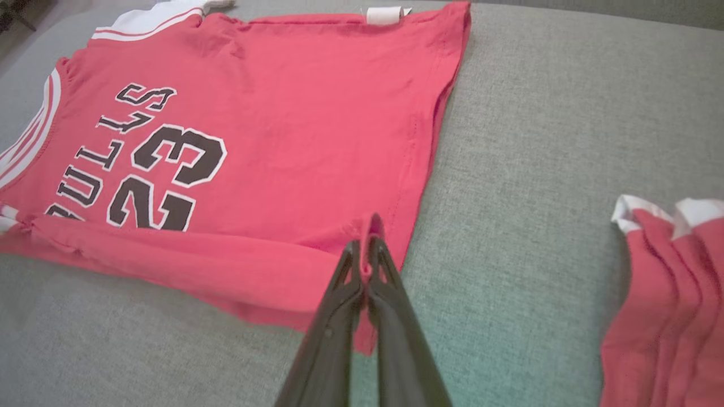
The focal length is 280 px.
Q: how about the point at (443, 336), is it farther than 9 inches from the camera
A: No
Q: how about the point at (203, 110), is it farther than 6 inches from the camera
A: Yes
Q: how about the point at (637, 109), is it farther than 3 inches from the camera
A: Yes
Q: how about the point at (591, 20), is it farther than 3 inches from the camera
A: Yes
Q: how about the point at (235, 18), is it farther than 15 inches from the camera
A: No
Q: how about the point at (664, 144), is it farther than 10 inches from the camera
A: No
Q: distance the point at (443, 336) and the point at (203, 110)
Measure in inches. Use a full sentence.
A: The point at (443, 336) and the point at (203, 110) are 9.2 inches apart.
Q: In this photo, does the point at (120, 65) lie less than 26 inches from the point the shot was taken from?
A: Yes
